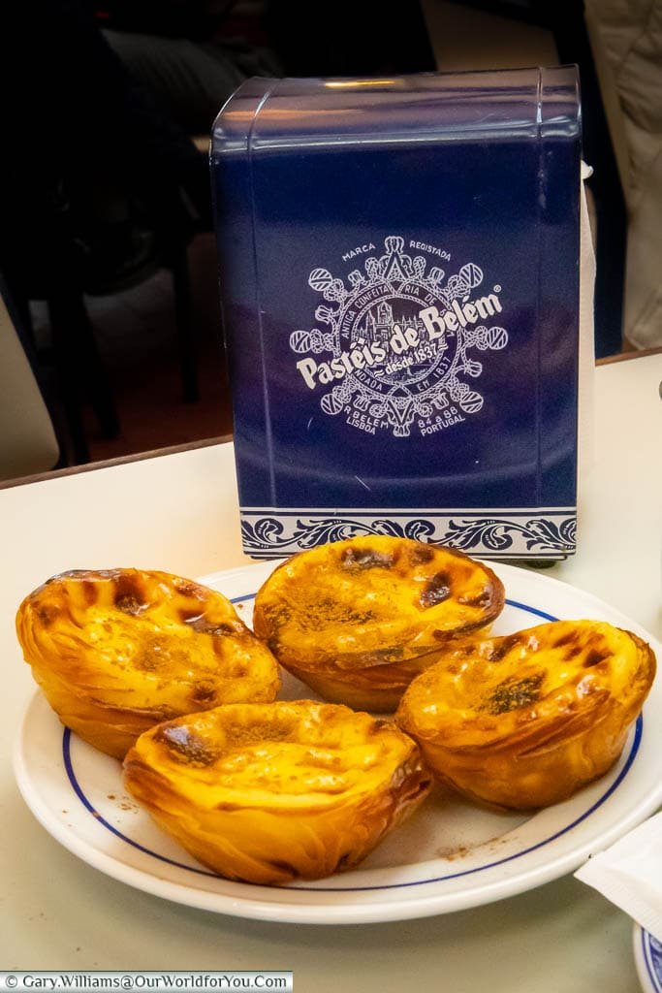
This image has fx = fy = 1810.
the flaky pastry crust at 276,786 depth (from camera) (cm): 43.5
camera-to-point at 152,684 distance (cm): 47.5
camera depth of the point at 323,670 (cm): 49.2
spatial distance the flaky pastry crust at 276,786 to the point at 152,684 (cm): 5.6
